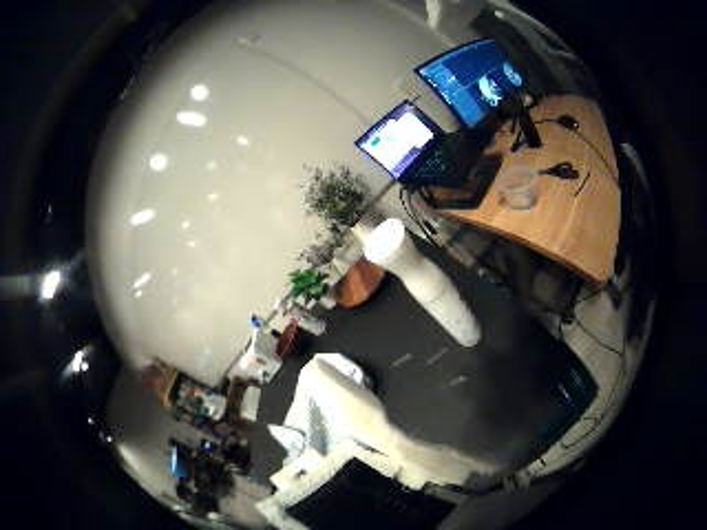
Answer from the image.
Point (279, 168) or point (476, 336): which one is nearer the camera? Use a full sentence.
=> Measured from the camera, the closer of point (279, 168) and point (476, 336) is point (476, 336).
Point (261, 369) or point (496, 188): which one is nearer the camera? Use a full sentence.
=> Measured from the camera, the closer of point (261, 369) and point (496, 188) is point (496, 188).
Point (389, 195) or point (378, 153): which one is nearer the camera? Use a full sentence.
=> Measured from the camera, the closer of point (389, 195) and point (378, 153) is point (378, 153).
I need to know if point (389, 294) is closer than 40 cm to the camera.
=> no
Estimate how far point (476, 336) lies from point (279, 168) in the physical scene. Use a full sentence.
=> The real-world distance between point (279, 168) and point (476, 336) is approximately 88.2 cm.
